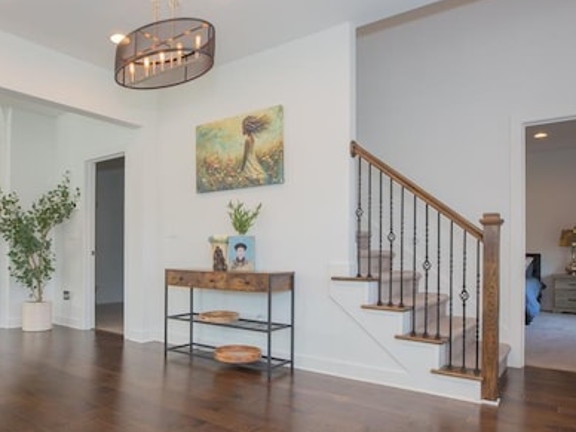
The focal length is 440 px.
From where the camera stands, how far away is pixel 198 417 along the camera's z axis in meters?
2.44

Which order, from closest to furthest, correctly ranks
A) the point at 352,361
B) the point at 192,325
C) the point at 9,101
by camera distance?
the point at 352,361
the point at 192,325
the point at 9,101

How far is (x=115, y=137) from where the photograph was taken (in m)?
5.15

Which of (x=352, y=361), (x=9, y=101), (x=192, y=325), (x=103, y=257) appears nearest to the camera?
(x=352, y=361)

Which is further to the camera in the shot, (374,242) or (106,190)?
(106,190)

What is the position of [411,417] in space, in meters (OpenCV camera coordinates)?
(0.72, 1.19, 2.52)

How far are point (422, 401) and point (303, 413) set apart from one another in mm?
817

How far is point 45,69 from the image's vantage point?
3856 mm

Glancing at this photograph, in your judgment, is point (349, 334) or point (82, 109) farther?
point (82, 109)

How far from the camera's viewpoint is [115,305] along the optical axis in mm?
7876

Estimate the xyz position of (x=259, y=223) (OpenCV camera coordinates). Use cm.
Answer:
(-27, 8, 397)

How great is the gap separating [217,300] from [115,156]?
2288 mm

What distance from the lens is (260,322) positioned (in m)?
3.83

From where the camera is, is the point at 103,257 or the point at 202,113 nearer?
the point at 202,113

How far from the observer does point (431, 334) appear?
3.21m

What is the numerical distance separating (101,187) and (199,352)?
17.2 ft

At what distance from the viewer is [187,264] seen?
14.5ft

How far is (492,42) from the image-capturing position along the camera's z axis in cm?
411

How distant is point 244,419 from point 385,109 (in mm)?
3334

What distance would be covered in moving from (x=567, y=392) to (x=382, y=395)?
1314 millimetres

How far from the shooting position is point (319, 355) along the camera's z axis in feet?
11.6

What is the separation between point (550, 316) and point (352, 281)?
510cm

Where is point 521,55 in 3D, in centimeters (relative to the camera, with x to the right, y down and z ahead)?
(195, -133, 397)
